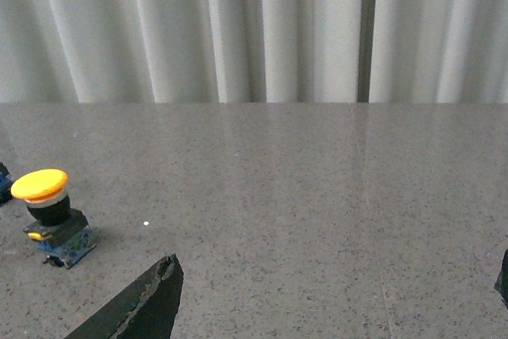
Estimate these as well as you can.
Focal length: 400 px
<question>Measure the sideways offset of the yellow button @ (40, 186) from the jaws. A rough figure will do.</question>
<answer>Approximately 8 inches left.</answer>
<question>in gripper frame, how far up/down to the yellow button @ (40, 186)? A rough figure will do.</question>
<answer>The gripper should go 3 inches down.</answer>
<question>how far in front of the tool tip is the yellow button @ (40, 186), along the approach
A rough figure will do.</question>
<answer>7 inches more.</answer>
